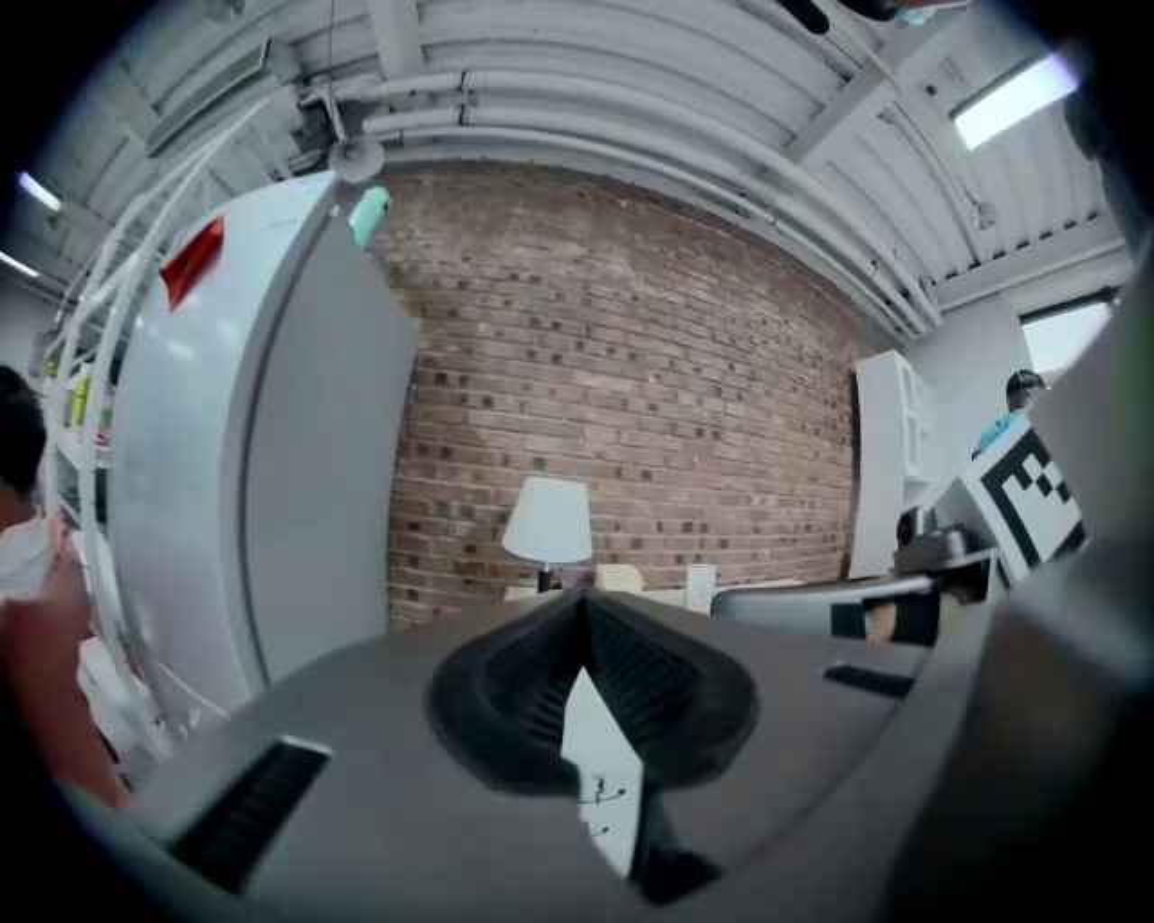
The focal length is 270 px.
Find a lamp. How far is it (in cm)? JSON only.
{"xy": [547, 521], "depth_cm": 55.6}
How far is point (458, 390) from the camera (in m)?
0.790
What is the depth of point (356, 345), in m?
0.426
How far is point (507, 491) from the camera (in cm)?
80.8
